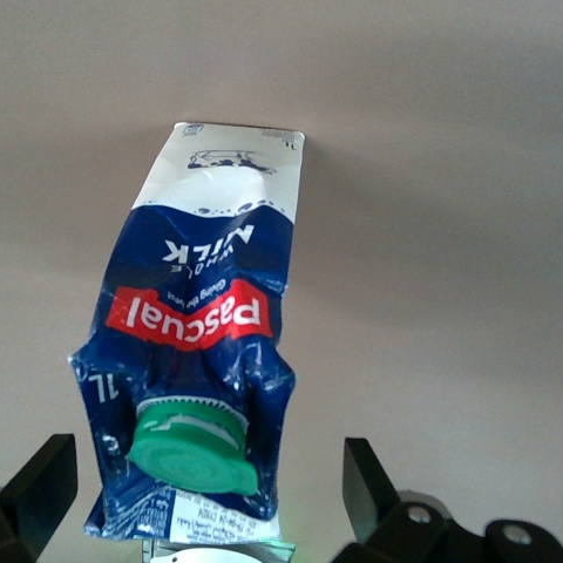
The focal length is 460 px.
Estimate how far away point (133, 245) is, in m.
0.150
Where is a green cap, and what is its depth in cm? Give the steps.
Pixel: (190, 442)
Edge pixels: (134, 435), (243, 452)
Size in the image = sqrt((243 - 134)**2 + (452 - 435)**2) = 110 px
Real size ~ 2.8 cm
Depth = focal length * real size / size in the image = 460 * 2.8 / 110 = 11.7 cm
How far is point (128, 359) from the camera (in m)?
0.116
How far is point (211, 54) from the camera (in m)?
0.236
